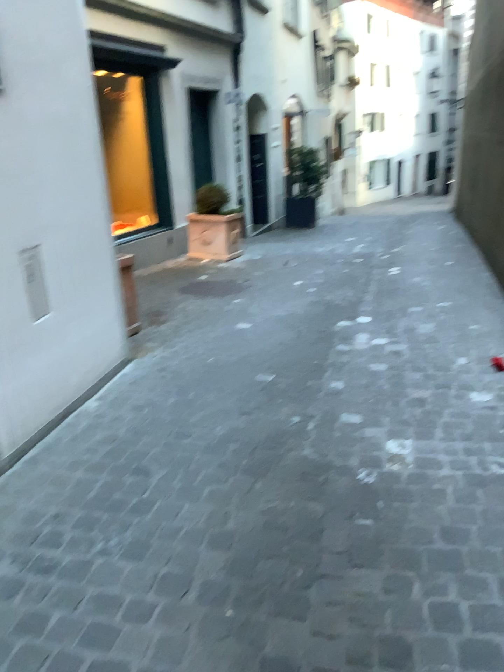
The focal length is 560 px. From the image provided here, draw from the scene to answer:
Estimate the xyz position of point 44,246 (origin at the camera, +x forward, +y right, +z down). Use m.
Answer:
(2.56, -0.94, -0.37)

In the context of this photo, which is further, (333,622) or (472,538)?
(472,538)

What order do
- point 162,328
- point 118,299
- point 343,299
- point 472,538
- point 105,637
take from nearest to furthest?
point 105,637 → point 472,538 → point 118,299 → point 162,328 → point 343,299

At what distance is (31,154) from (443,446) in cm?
219

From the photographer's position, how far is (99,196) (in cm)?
310

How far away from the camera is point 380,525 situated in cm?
191

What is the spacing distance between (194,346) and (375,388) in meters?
1.31

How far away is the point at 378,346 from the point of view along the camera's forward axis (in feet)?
12.2

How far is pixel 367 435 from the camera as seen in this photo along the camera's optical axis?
254 cm

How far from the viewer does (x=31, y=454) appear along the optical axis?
7.84 ft

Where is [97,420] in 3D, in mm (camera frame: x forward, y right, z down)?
(2703, -742, 441)

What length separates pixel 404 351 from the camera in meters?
3.59

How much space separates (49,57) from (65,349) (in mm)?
1368

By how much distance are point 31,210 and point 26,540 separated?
1.37 m

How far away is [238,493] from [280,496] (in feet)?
0.52

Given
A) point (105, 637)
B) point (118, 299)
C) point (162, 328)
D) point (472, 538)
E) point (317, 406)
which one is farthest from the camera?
point (162, 328)

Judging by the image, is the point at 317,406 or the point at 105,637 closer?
the point at 105,637

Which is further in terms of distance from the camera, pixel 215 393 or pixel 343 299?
pixel 343 299

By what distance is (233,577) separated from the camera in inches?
66.2

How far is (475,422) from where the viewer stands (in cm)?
261

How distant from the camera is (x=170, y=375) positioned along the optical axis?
3277 millimetres

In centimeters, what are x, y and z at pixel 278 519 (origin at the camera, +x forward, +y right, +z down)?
(196, 10, 67)

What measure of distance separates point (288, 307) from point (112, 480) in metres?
2.80
